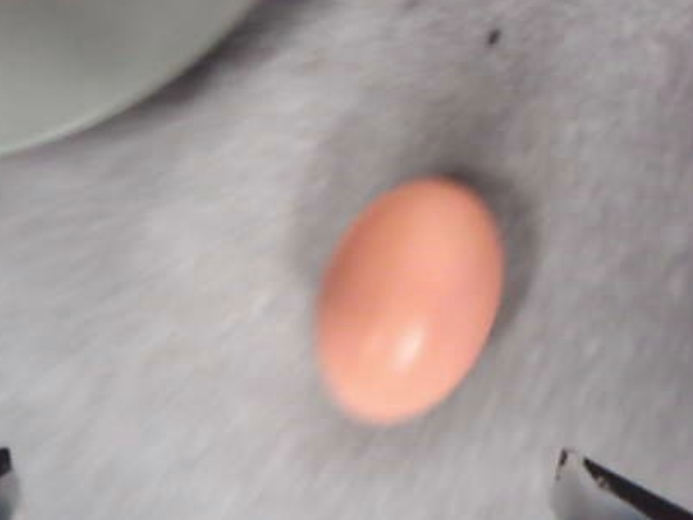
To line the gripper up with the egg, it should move 1.1 in to the right and 0.5 in up.
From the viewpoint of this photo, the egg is 7.0 in away.
